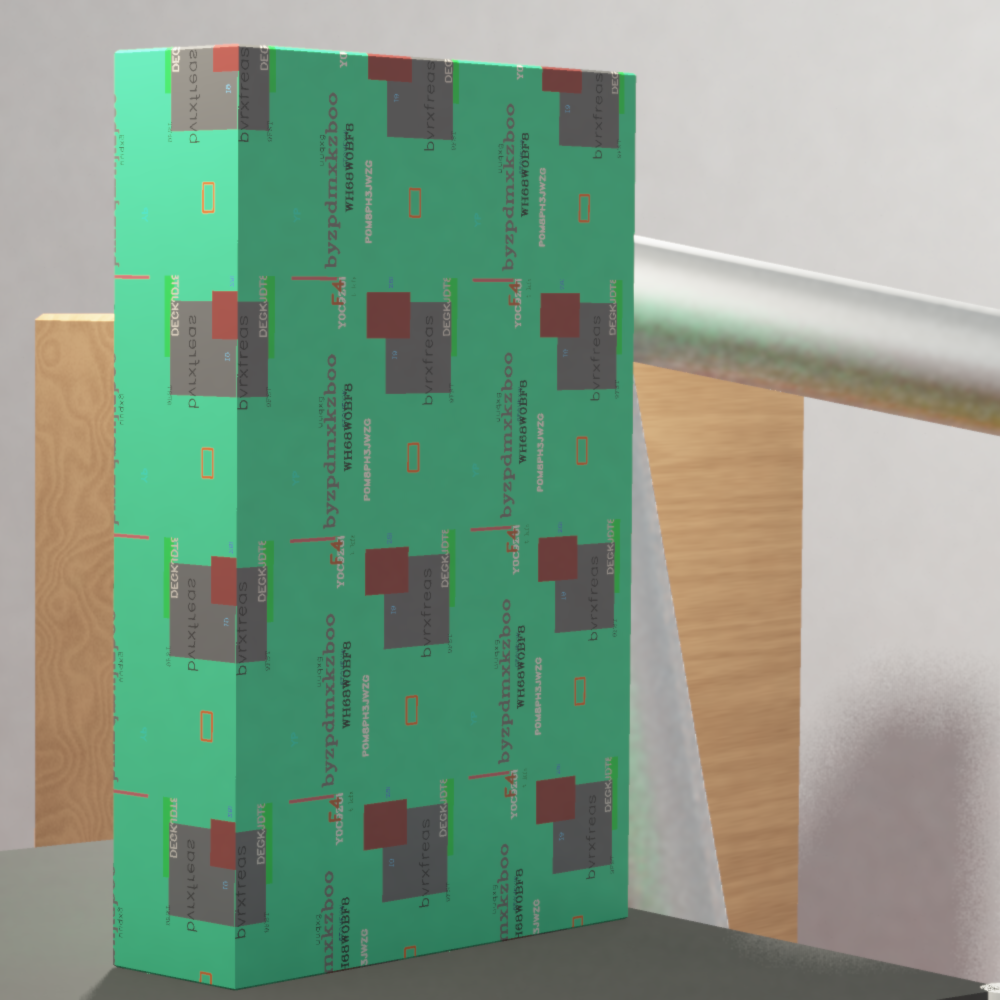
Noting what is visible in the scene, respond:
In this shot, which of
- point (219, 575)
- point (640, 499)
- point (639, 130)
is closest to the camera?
point (219, 575)

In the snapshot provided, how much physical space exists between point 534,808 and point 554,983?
0.312ft

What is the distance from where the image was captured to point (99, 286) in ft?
15.181

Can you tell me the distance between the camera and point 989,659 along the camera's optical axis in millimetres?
3876

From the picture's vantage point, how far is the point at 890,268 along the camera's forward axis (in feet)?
12.893

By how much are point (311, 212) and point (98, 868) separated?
339 mm

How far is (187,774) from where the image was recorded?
45.58 inches

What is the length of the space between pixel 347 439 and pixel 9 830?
366.7cm

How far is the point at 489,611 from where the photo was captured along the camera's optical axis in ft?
4.017

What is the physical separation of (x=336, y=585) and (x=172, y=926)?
4.74 inches

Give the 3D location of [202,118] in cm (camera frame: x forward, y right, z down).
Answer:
(114.2, -9.3, -11.9)

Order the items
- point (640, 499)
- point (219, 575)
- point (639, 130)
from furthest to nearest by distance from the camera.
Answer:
point (639, 130) > point (640, 499) > point (219, 575)

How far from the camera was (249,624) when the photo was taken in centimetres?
114.4

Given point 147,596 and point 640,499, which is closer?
point 147,596

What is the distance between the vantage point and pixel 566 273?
49.02 inches

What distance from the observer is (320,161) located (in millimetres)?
1157

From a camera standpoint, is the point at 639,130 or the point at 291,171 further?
the point at 639,130

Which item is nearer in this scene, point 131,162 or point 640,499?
point 131,162

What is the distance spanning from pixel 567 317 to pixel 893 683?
9.004ft

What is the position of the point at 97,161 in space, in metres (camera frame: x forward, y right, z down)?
(4.620, -0.508, -0.427)

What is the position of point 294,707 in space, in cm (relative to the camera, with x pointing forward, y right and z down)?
(116.0, -6.5, 6.6)

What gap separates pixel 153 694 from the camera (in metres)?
1.167

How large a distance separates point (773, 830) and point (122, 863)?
6.392ft
